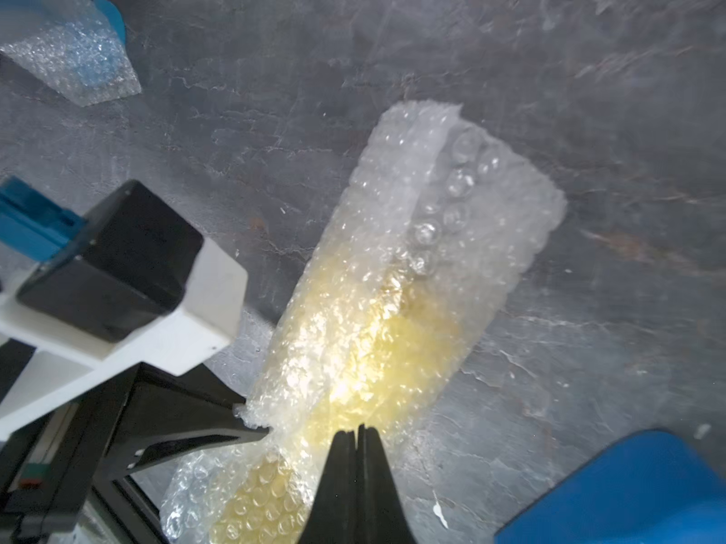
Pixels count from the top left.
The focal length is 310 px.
Which of the spot at pixel column 57, row 386 and the spot at pixel column 578, row 68 is at the greater distance from the camera?
Answer: spot at pixel column 578, row 68
Between the spot at pixel column 149, row 519 and the spot at pixel column 616, row 263, what's closest to the camera?
Answer: spot at pixel column 616, row 263
Compute the depth of the spot at pixel column 634, row 301 in camera coordinates. Use cm.
Answer: 17
Any idea how far the spot at pixel column 338, row 145 is from the spot at pixel column 149, row 519, in cm?
Answer: 37
Check if the spot at pixel column 338, row 145 is closer to camera than the spot at pixel column 531, row 342. Yes or no?
Answer: no
distance from the spot at pixel column 616, row 263 to the spot at pixel column 578, row 68, in cm?
Answer: 10
